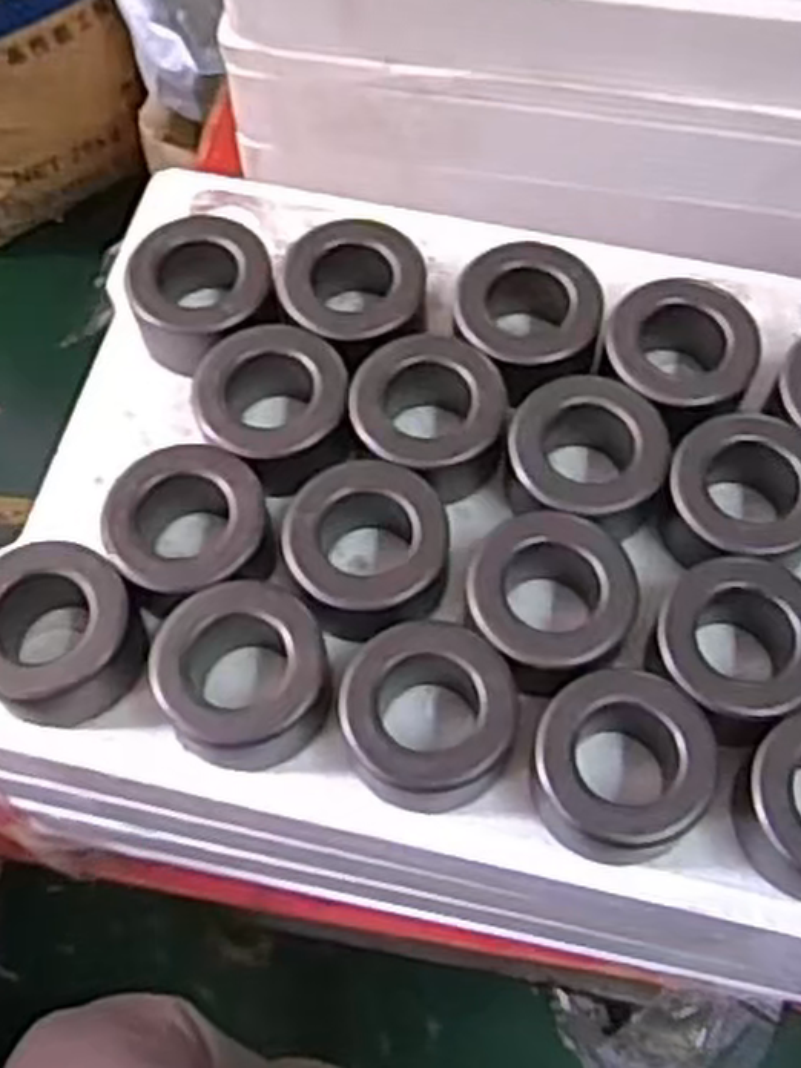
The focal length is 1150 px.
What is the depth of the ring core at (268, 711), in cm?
42.2
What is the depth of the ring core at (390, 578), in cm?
44.0
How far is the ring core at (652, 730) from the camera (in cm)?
40.8
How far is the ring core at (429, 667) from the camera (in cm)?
41.6
